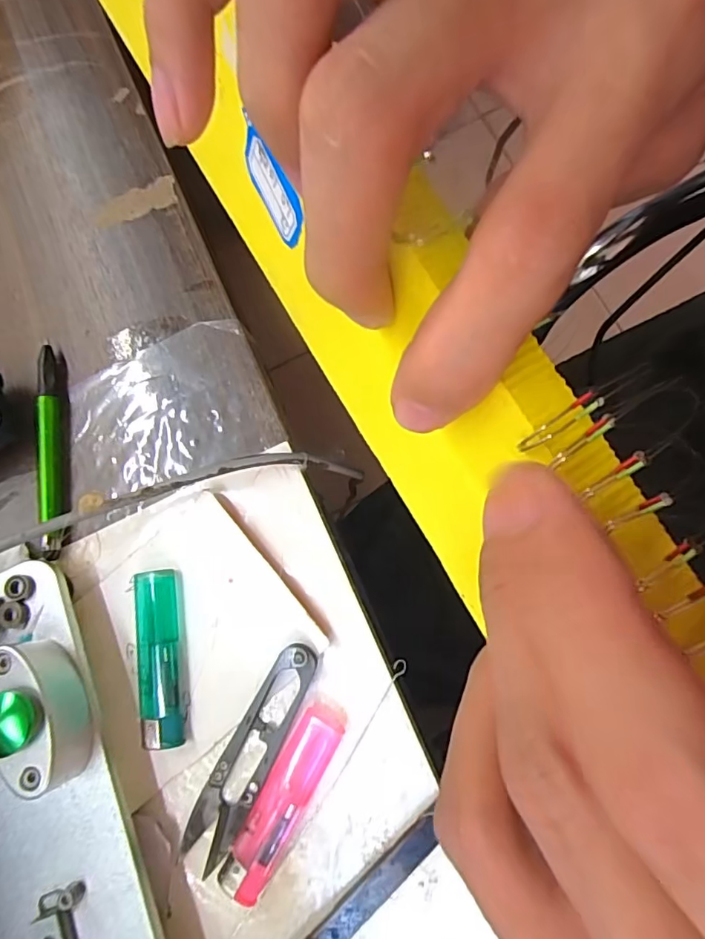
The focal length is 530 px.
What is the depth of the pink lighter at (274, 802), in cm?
22.7
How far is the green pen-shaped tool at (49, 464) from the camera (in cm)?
27.5
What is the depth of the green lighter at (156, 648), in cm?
24.6
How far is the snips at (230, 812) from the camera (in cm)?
22.9
